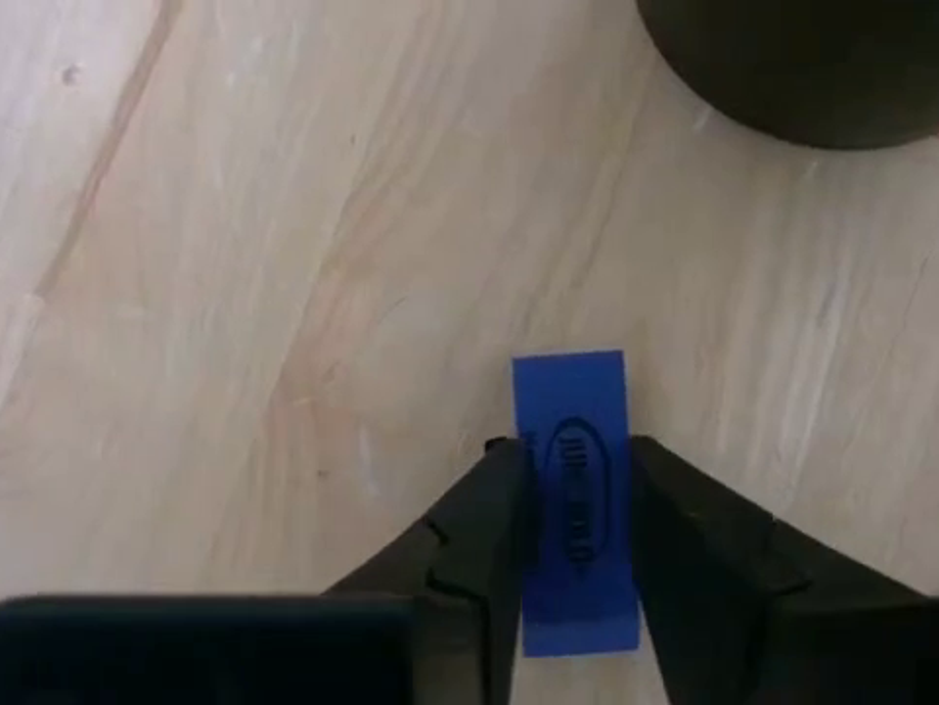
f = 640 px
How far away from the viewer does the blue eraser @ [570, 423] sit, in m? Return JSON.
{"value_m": 0.093}
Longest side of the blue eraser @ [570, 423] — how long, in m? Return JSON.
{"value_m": 0.044}
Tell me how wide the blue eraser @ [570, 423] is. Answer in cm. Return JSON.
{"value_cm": 1.3}
